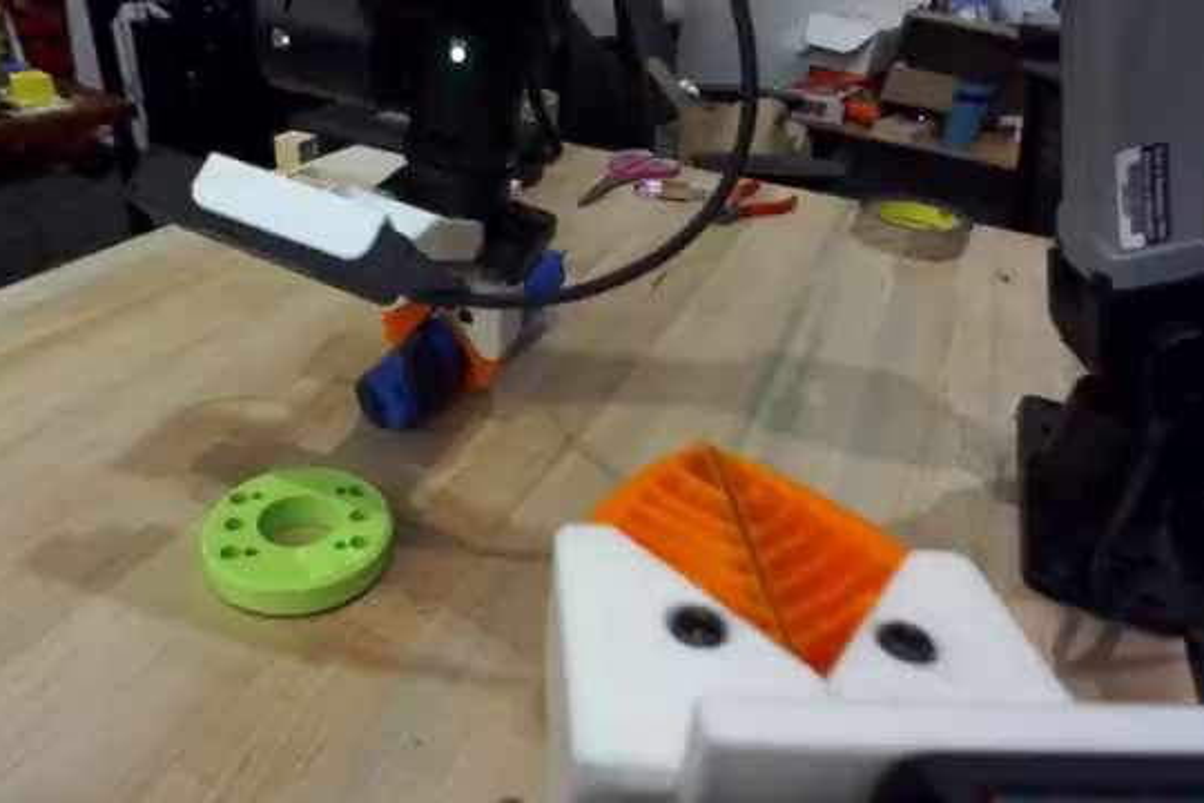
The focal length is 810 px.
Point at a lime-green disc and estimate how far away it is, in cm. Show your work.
Position in the image: (297, 531)
Endpoints: (201, 542), (391, 542)
Size in the image = 391 − 201 = 190 px
Real size ≈ 8.6 cm
Distance = focal length × real size ÷ size in the image = 810 × 8.6 ÷ 190 = 36.7 cm
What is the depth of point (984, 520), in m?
0.45
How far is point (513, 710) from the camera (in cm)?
33.0
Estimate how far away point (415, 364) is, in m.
0.48
